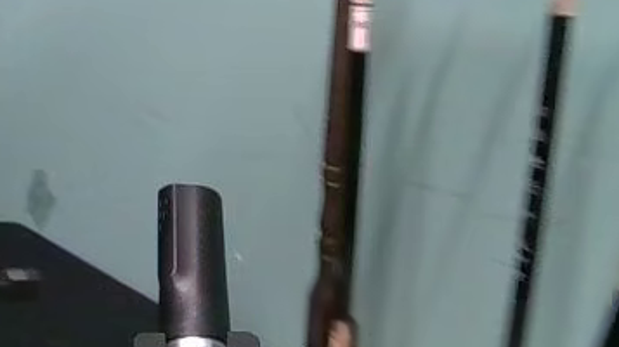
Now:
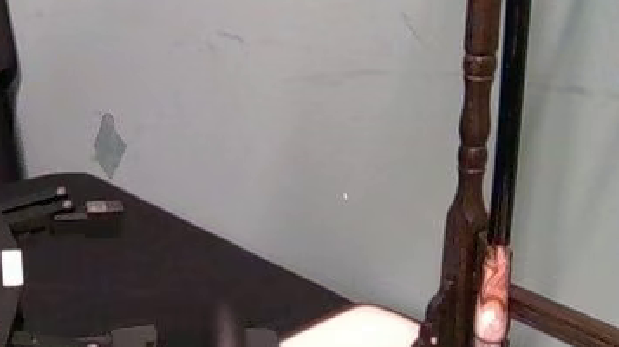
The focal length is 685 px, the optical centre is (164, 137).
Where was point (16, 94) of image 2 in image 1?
out of view
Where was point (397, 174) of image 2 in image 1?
[288, 246]
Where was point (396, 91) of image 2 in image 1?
[288, 174]
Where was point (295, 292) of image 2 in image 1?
hidden
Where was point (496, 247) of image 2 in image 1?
[340, 322]
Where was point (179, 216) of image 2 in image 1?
[101, 269]
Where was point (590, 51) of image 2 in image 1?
[433, 157]
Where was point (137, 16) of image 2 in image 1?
[71, 83]
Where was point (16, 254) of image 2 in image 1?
out of view
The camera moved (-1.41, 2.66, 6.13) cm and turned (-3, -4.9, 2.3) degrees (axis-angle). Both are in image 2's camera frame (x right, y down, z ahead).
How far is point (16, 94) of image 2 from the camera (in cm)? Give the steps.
Match in image 1: out of view, so can't triangulate
Depth by eye ≈ 96.9 cm
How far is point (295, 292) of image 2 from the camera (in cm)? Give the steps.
Match in image 1: hidden, so can't triangulate
Depth by eye ≈ 51.3 cm
